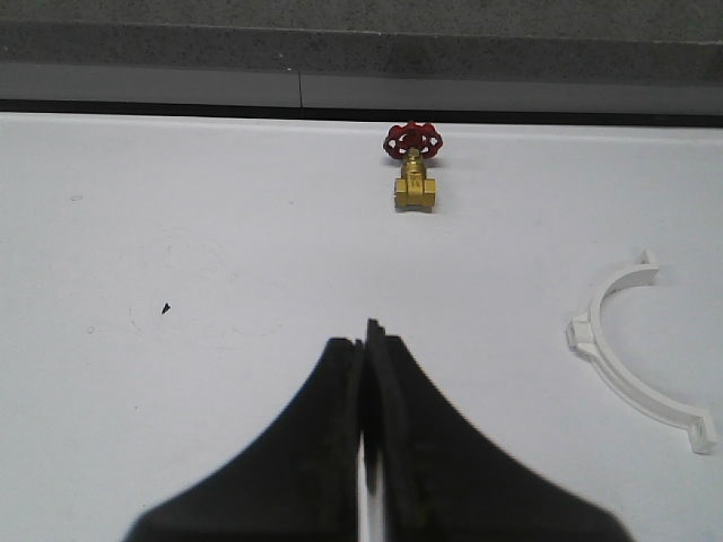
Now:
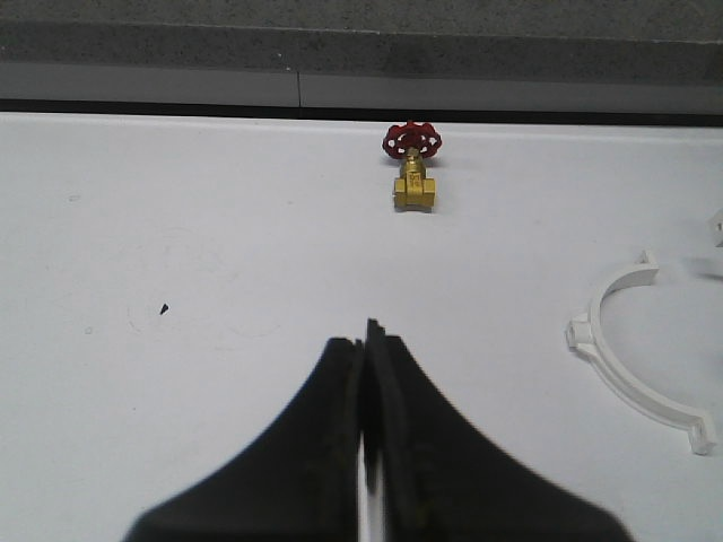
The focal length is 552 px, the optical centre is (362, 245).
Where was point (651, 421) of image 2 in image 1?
[651, 421]
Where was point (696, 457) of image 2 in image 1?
[696, 457]
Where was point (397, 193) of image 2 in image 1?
[397, 193]
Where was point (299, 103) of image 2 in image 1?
[301, 103]
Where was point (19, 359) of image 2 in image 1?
[21, 358]
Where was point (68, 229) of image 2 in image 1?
[70, 229]
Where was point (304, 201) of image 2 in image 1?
[305, 201]
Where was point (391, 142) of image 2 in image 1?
[392, 143]
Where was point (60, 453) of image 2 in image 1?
[62, 451]
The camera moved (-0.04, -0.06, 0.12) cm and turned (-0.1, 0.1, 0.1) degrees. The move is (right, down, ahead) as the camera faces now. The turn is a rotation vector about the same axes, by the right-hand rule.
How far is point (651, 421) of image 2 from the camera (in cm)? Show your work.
Match in image 1: (651, 421)
Lens distortion: small
Without the rotation = (651, 421) rotated by (0.1, -0.1, -0.1) degrees = (650, 419)
Disparity in y = 419 - 421 = -2 px, too small to triangulate
Estimated depth ≈ 35.5 cm
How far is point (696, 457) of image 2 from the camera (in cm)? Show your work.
Match in image 1: (696, 457)
Lens distortion: small
Without the rotation = (696, 457) rotated by (0.1, -0.1, -0.1) degrees = (695, 455)
Disparity in y = 455 - 457 = -2 px, too small to triangulate
Estimated depth ≈ 34.1 cm
